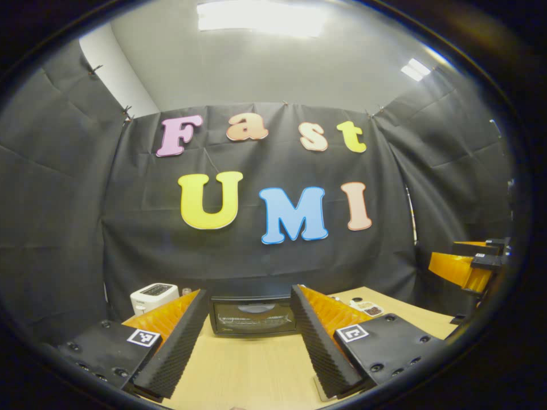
**How far away from the viewer does the spot at pixel x=133, y=191 sit? Reply in plain English.**
Its depth is about 861mm.

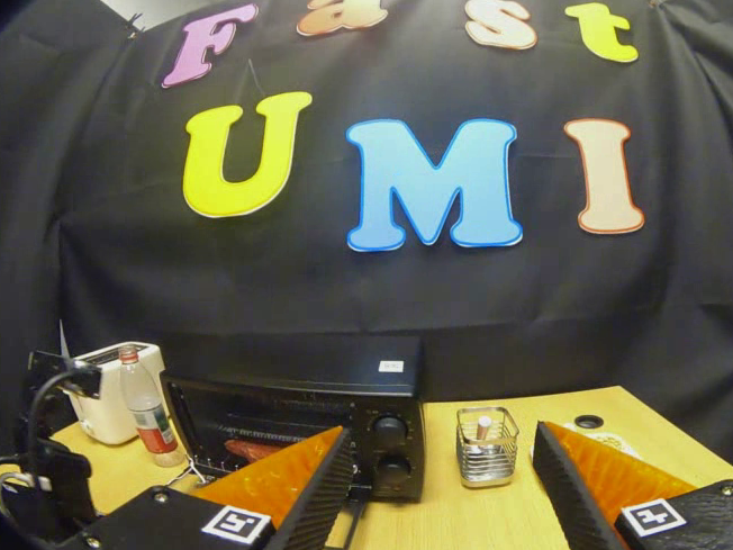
**How far away from the viewer does the oven located at x=309, y=397 sit? Reply in plain English.**
Its depth is about 361mm.

